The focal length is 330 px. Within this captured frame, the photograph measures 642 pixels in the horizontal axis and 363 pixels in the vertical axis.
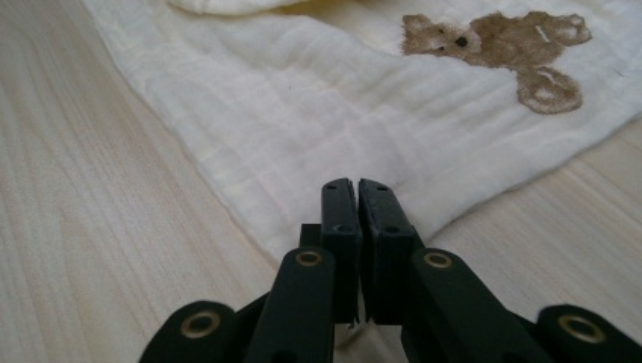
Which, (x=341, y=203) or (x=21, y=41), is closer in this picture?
(x=341, y=203)

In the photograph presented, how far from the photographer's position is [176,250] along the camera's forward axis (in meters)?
0.112

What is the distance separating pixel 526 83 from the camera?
136 millimetres

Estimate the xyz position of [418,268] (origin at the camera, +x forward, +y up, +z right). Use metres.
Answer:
(0.065, -0.017, 0.019)

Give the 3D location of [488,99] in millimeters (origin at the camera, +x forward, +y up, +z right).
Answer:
(133, 33, 68)

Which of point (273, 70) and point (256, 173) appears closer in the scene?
point (256, 173)

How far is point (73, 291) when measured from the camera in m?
0.108

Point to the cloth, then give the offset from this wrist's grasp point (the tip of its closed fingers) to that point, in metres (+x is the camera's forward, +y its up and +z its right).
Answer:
(341, 99), offset (0.024, 0.041, 0.000)

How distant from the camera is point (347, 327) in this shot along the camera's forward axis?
8.7 centimetres

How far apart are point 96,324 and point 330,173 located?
0.091 m

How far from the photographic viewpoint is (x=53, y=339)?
102mm

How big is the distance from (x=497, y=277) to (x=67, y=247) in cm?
14.6

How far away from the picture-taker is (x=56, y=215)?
120 mm

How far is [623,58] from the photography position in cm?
13.9

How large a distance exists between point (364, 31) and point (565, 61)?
8.7 centimetres

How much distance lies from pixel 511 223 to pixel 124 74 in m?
0.168

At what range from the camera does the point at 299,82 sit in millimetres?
140

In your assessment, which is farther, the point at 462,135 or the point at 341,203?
the point at 462,135
